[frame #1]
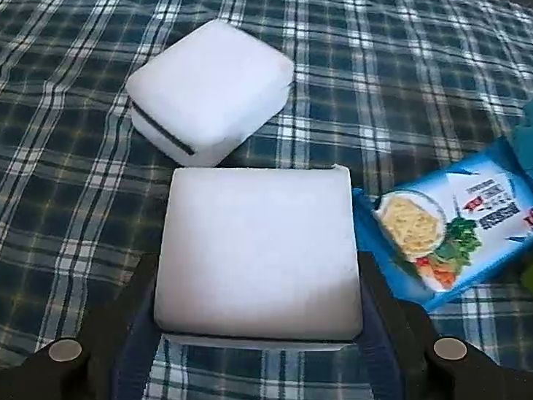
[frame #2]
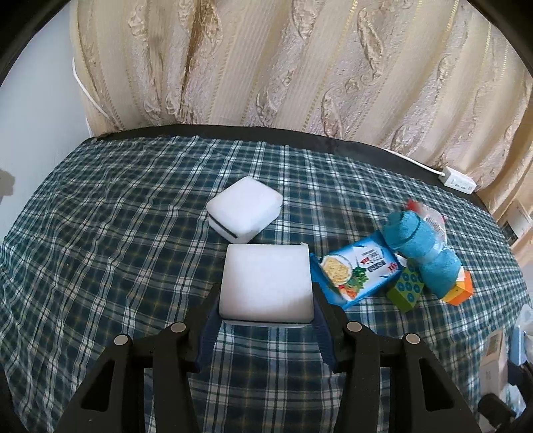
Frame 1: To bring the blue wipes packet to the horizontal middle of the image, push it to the left.
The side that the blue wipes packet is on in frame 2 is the right.
